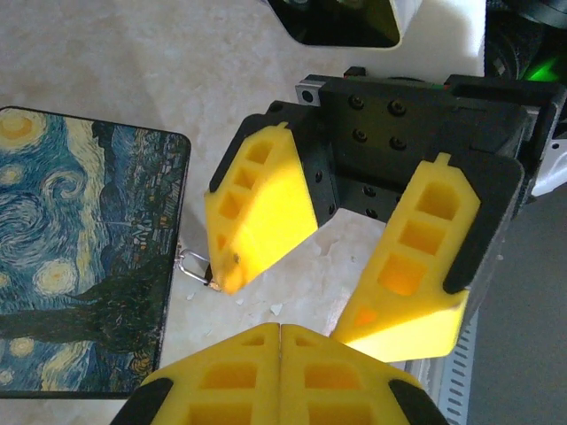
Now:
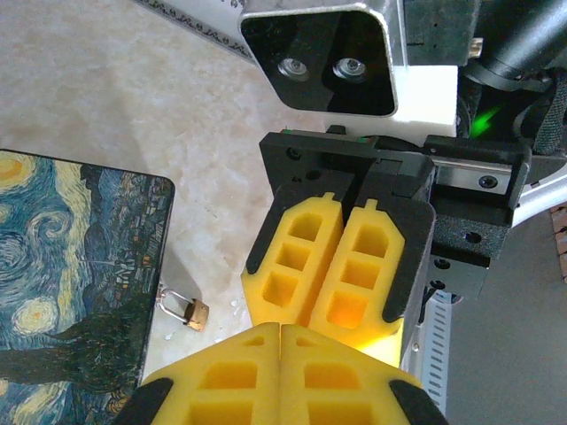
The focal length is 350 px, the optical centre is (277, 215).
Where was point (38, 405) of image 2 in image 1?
[64, 363]
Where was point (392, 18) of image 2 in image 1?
out of view
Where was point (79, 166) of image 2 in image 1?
[90, 123]
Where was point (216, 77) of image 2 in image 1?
[232, 24]
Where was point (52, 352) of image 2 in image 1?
[74, 313]
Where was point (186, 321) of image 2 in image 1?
[207, 282]
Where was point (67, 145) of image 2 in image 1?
[80, 102]
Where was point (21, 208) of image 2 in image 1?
[35, 168]
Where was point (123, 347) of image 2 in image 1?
[143, 308]
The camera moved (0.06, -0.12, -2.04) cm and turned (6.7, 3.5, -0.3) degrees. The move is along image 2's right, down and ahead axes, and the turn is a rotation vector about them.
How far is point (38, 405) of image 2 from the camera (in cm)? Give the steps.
Match in image 1: (64, 363)
Lens distortion: small
Without the rotation = (64, 363) rotated by (-6.7, -3.5, 0.3) degrees = (18, 420)
Parallax in x = 18 - 38 = -20 px
Pixels from centre = 18 - 277 = -259 px
Depth = (focal length × move right - pixels from centre × move ahead) / parallax = (350 × 0.06 - (-259) × (-2.04)) / (-20) = (21 - 528.36) / (-20) = -507.36 / (-20) = 25.4 cm
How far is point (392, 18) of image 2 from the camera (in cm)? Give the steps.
Match in image 1: out of view, so can't triangulate
Estimated depth ≈ 8.2 cm
